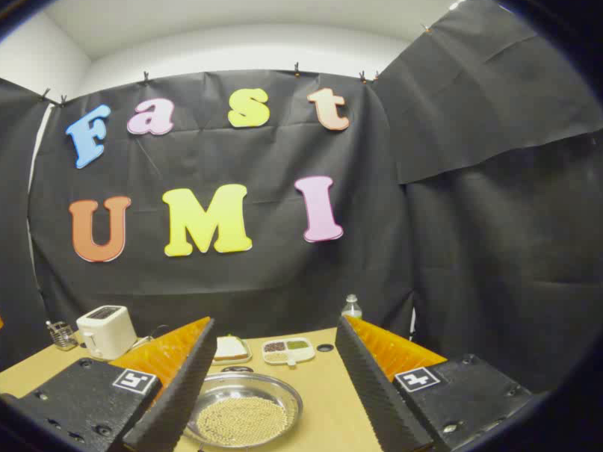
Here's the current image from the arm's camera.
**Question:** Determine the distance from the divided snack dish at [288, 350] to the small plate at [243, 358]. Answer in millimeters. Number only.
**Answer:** 144

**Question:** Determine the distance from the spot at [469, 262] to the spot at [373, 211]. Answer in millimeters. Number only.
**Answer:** 516

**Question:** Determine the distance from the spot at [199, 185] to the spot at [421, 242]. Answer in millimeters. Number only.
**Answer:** 1023

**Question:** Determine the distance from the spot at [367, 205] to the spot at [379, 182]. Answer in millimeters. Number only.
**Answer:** 147

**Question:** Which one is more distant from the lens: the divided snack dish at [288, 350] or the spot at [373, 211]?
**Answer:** spot at [373, 211]

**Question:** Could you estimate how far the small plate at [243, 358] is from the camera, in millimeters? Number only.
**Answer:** 615

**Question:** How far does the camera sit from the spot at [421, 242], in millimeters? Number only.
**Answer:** 995

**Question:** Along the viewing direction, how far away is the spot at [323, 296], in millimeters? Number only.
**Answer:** 1014

